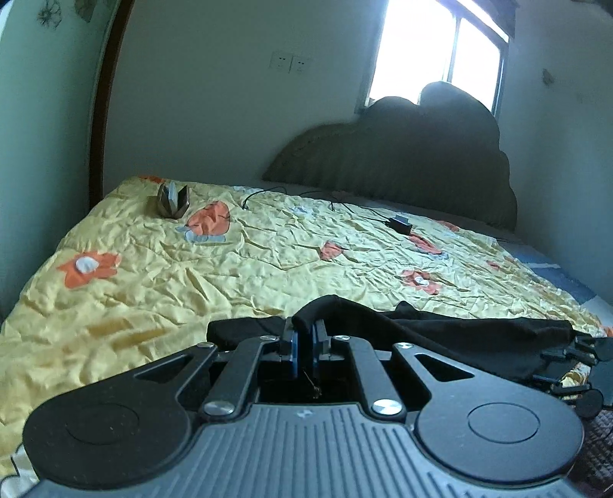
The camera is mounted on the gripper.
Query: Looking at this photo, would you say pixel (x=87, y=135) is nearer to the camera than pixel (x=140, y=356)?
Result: no
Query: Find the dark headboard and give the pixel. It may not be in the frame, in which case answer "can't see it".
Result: (x=402, y=168)
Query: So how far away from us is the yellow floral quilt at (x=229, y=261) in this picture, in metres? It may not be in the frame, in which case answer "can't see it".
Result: 0.44 m
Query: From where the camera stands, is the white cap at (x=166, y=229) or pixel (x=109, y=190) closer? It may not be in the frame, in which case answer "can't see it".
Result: can't see it
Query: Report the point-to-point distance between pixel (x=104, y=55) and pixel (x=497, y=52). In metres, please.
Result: 2.41 m
